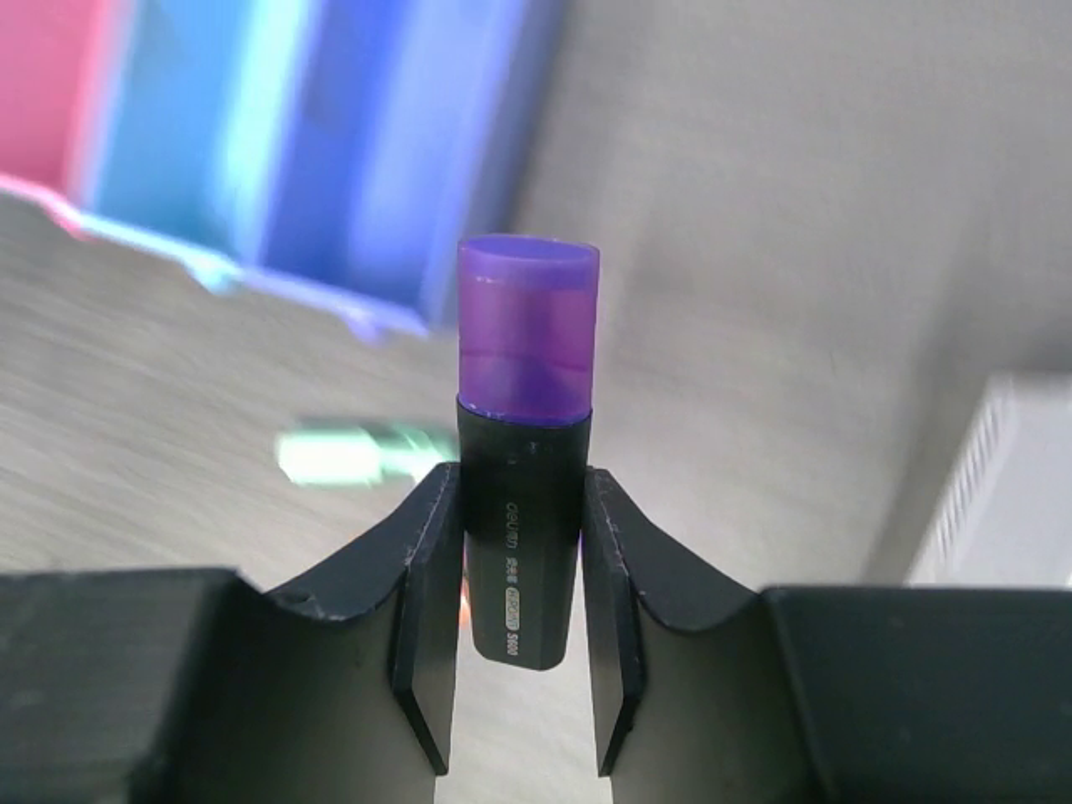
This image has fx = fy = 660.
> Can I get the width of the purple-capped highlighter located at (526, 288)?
0.025 m.
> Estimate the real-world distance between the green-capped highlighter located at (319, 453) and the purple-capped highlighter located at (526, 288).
0.225 m.
